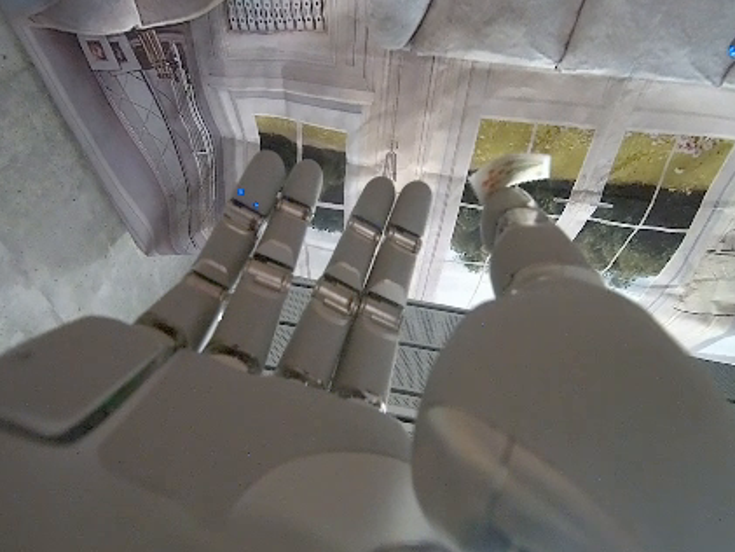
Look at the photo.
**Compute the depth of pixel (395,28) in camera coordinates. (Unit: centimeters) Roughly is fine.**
52cm

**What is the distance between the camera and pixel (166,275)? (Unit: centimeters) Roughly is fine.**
123cm

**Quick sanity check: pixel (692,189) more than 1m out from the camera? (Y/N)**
N

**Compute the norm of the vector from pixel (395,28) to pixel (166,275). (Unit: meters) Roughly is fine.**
1.04m

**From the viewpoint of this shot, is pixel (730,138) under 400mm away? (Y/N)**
N

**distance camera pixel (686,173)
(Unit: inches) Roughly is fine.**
23in

